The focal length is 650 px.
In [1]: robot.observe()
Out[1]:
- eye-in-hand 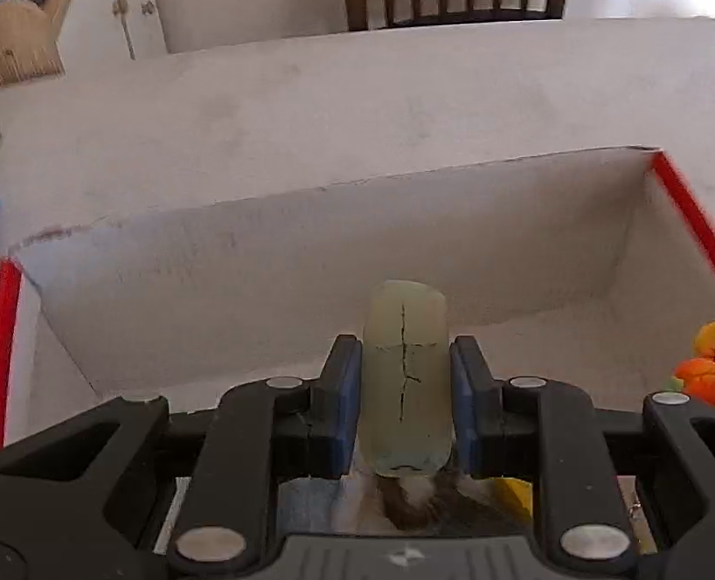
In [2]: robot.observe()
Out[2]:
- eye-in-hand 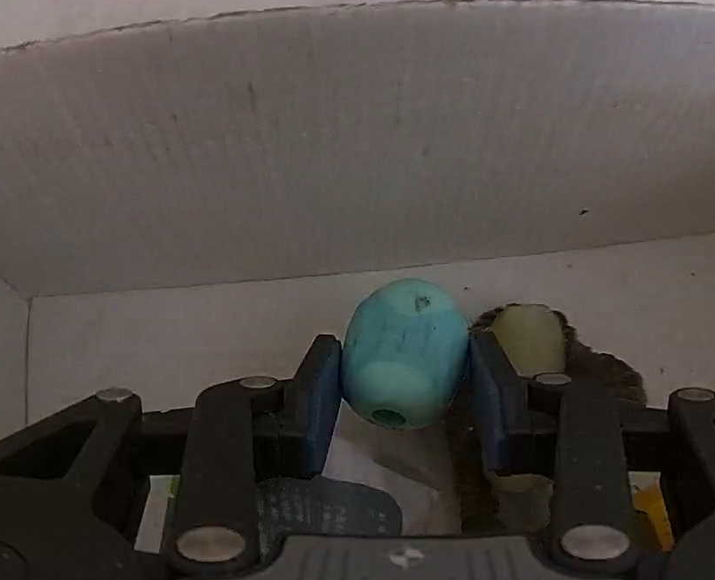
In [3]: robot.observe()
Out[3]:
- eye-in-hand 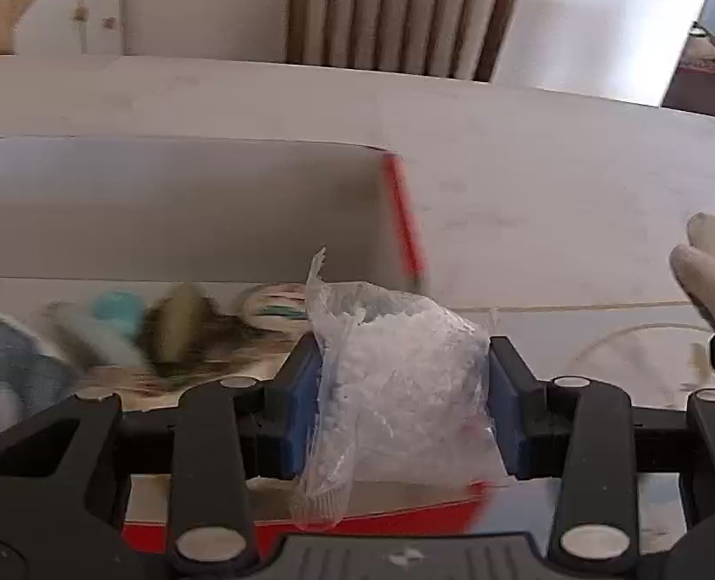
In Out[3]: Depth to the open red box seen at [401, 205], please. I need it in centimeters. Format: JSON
{"result_cm": 32.5}

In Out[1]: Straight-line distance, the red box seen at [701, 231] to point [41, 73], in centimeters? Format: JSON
{"result_cm": 51.7}

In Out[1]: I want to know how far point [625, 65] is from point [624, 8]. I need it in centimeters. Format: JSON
{"result_cm": 96.2}

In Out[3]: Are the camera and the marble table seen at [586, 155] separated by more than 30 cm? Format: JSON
{"result": true}

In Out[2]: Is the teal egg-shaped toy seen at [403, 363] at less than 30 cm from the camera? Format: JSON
{"result": true}

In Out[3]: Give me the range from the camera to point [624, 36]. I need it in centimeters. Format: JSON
{"result_cm": 133.0}

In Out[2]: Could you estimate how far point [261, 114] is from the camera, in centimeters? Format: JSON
{"result_cm": 12.9}

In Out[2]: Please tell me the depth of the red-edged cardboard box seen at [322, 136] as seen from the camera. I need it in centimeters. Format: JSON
{"result_cm": 13.8}

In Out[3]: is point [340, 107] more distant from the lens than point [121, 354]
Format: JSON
{"result": true}

